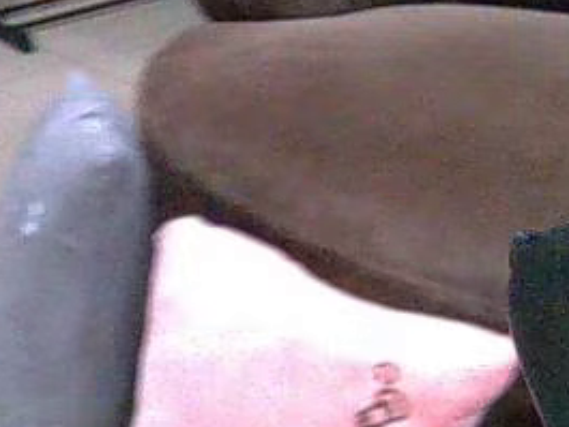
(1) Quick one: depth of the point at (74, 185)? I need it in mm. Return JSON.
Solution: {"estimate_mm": 723}
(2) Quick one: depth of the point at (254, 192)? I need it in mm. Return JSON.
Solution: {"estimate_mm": 699}
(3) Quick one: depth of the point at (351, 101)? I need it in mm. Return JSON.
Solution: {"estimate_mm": 734}
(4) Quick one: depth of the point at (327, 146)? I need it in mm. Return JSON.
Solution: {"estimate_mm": 692}
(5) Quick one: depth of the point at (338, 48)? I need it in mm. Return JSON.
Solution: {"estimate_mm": 826}
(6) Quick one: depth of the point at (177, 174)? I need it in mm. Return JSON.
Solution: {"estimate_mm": 767}
